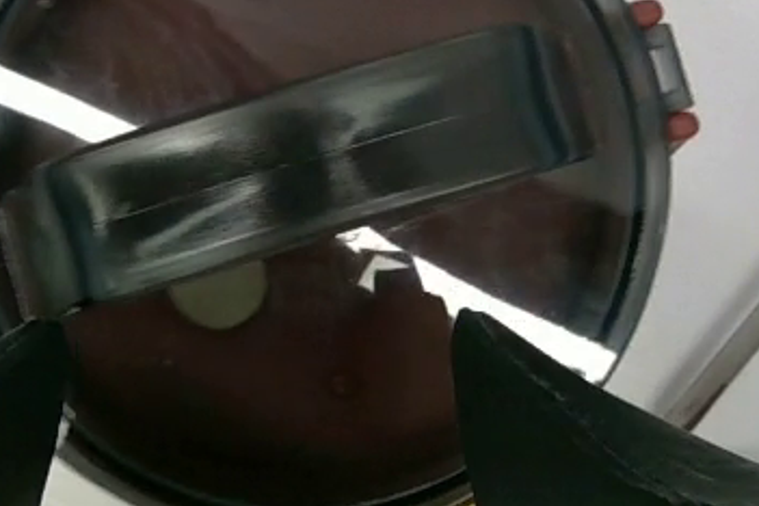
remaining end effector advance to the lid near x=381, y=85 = 16 mm
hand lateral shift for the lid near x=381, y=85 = Right 19 mm
